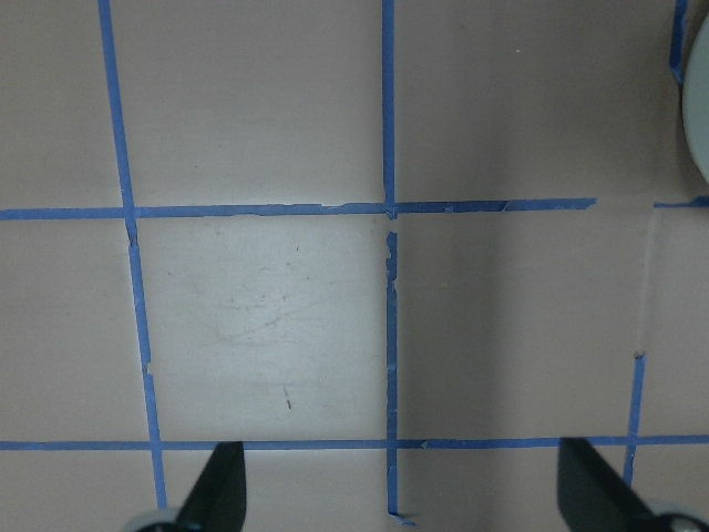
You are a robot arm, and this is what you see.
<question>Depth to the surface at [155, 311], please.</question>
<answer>That's 19.2 in.</answer>
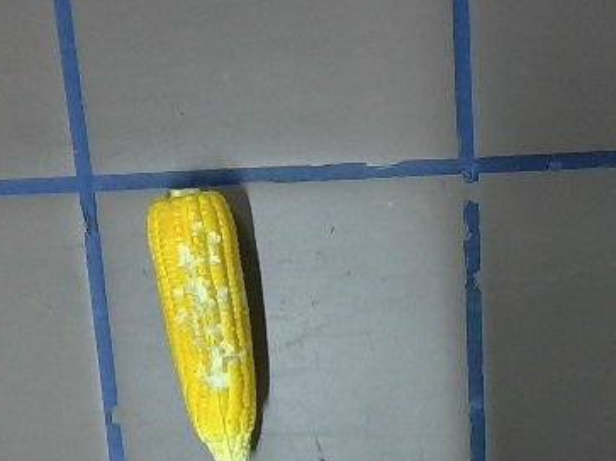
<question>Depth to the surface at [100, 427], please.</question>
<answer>That's 20.8 in.</answer>
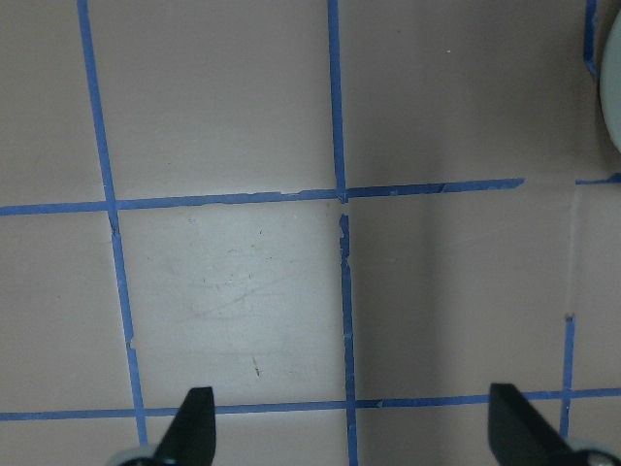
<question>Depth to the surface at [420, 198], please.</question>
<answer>That's 18.0 in.</answer>
